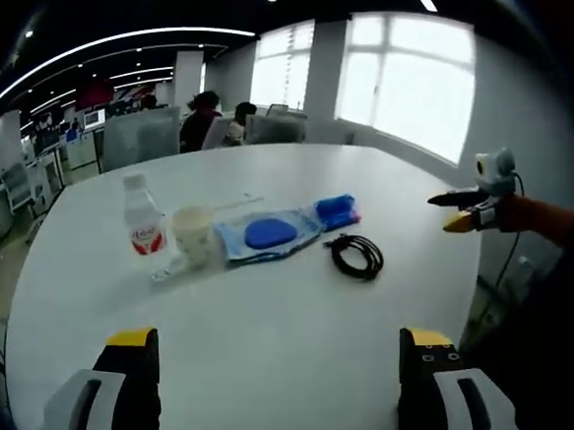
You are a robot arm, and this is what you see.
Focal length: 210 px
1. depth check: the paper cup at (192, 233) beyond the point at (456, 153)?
no
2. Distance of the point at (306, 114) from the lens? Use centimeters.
That's 327.5 cm.
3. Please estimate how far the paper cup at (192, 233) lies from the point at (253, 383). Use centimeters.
Looks like 23.2 cm.
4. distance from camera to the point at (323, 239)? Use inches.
About 17.6 in.
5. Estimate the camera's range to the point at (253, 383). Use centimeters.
It's roughly 18.6 cm from the lens.
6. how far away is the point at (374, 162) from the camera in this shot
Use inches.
It's 45.5 in away.
